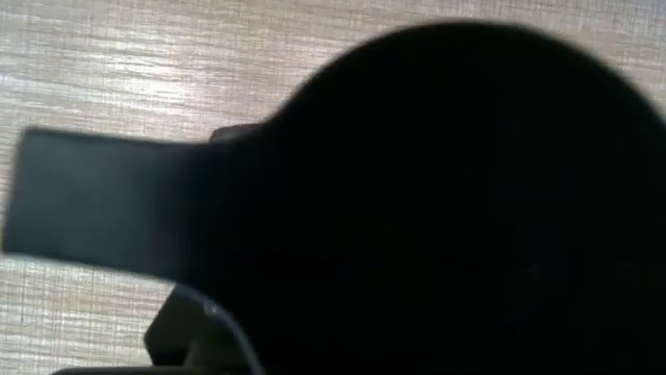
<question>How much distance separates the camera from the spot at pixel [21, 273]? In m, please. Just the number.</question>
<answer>0.157</answer>
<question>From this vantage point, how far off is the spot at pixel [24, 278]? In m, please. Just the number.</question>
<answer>0.157</answer>
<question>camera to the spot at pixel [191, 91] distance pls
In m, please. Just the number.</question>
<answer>0.156</answer>
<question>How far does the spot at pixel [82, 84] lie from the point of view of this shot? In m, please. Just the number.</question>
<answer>0.155</answer>
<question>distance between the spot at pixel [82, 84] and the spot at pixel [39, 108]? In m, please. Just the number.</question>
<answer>0.023</answer>
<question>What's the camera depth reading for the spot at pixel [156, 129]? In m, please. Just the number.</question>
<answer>0.156</answer>
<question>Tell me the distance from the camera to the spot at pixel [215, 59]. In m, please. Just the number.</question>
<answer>0.155</answer>
